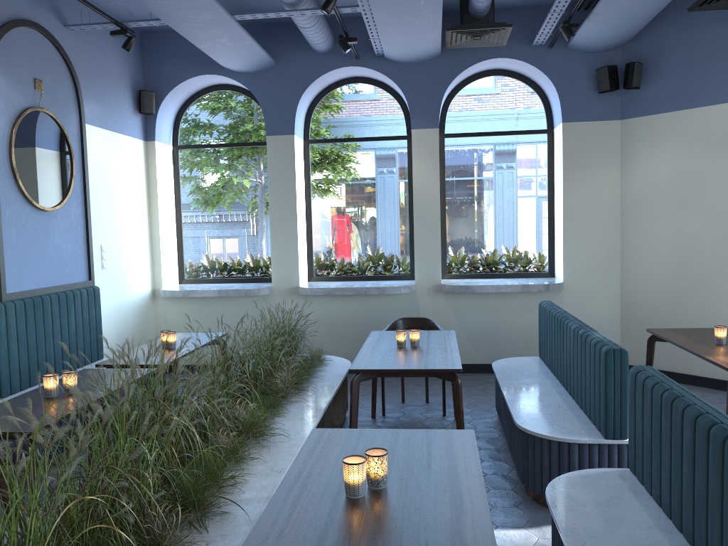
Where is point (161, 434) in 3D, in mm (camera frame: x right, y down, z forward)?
(-910, 728, 2836)

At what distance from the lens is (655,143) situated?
20.7 ft

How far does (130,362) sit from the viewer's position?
8.58 ft

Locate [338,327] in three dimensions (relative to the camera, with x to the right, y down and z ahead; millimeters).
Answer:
(-292, 612, 7093)

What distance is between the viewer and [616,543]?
2.31 m

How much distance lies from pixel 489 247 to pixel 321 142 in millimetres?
2323

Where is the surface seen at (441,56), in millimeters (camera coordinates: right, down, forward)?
(826, -2318, 6750)

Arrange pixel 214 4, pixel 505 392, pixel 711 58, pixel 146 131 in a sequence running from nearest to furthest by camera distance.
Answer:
pixel 505 392, pixel 214 4, pixel 711 58, pixel 146 131

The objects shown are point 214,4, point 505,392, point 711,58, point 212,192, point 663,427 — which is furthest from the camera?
point 212,192

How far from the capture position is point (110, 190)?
6368 mm

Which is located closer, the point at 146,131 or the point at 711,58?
the point at 711,58

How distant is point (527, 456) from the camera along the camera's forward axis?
3686 millimetres

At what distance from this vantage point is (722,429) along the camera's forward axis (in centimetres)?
204

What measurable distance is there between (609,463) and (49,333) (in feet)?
14.2

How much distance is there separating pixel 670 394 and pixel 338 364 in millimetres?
3244

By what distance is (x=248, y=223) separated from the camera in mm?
7627

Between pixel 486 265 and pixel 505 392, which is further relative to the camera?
pixel 486 265

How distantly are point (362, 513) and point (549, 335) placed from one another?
3.45m

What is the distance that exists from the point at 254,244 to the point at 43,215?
273 centimetres

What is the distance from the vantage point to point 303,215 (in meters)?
7.38

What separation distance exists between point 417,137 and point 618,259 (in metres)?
2.51

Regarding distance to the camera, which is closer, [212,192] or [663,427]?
[663,427]

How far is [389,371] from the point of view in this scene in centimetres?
389
